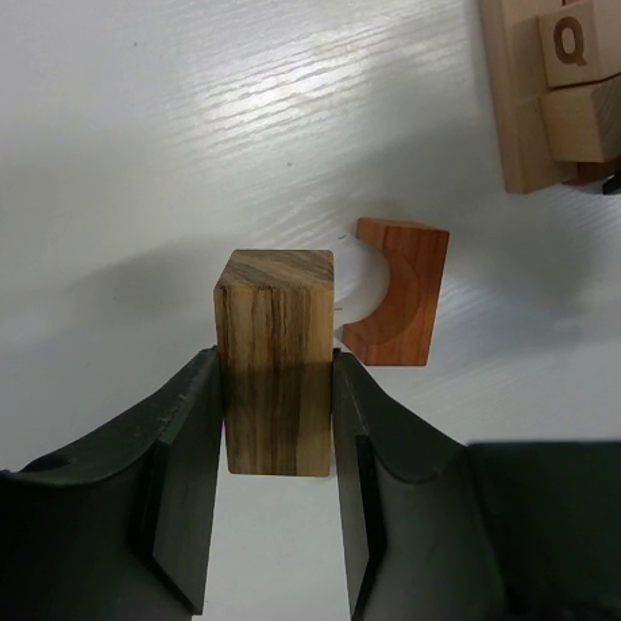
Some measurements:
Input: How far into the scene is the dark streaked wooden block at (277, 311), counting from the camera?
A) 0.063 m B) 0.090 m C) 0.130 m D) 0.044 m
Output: C)
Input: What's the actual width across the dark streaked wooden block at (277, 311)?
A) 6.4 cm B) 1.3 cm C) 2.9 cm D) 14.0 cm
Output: C)
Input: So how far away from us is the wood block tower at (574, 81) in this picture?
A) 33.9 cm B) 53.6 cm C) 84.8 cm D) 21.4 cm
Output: D)
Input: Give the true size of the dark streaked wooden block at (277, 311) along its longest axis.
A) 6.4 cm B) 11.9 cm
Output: A)
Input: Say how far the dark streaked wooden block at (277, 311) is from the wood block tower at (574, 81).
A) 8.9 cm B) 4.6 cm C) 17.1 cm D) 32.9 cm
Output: C)
